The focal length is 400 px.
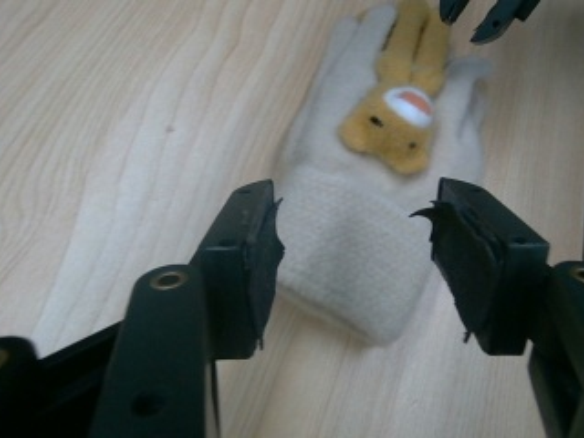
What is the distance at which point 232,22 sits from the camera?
25.1cm

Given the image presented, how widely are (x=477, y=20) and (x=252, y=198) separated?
0.259 m

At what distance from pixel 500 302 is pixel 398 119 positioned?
104mm

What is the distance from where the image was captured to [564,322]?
64 millimetres

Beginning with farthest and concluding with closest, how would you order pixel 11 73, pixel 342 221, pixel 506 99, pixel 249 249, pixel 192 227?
pixel 506 99, pixel 11 73, pixel 192 227, pixel 342 221, pixel 249 249

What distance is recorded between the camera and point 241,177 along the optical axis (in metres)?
0.209

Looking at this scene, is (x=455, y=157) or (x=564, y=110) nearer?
(x=455, y=157)

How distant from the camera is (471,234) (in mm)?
88

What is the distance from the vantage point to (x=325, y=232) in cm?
16.8

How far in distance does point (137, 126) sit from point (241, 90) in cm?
6.0

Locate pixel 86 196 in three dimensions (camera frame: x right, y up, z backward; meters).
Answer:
(-0.098, 0.011, -0.200)

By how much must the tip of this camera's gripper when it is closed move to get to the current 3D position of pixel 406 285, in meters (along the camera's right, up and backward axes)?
(0.028, -0.021, -0.054)

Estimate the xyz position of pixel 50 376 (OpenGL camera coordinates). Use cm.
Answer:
(-4.0, -2.6, -6.9)

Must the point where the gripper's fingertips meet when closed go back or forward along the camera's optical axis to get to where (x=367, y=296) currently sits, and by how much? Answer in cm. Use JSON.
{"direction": "forward", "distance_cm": 5.5}

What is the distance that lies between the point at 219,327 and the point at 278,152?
0.481 ft

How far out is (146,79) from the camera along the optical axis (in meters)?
0.229

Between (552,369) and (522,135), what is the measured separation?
0.681 feet

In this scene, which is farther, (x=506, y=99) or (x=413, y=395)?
(x=506, y=99)

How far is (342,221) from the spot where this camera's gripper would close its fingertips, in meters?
0.055

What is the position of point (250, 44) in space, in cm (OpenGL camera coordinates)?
(-2.5, 10.7, -24.5)

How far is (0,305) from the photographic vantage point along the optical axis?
0.179 meters

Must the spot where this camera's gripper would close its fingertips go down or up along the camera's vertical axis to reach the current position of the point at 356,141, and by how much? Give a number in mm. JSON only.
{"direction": "up", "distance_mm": 41}

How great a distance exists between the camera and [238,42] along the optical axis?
24.5cm

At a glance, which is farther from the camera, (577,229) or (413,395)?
(577,229)

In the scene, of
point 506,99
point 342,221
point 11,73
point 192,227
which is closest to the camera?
point 342,221

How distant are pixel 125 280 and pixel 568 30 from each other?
13.38 inches

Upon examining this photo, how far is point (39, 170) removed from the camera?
8.03 inches
